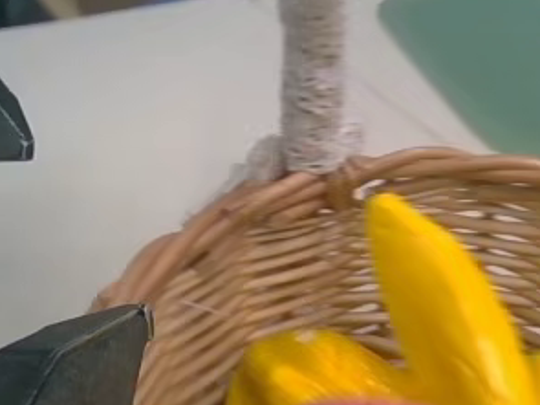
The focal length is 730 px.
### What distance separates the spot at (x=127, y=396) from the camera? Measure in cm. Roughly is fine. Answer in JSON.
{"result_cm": 10}

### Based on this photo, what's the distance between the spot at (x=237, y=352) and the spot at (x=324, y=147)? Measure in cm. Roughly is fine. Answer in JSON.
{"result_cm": 7}

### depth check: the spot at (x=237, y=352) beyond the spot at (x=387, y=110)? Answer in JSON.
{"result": false}

